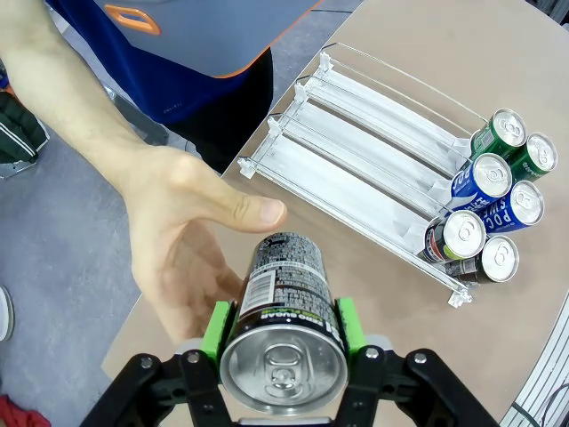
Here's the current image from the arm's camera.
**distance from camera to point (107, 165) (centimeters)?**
19.4 cm

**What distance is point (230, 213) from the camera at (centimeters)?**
17.6 cm

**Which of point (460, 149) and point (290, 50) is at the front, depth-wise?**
point (460, 149)

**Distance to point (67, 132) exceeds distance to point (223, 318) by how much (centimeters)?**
7.4 cm

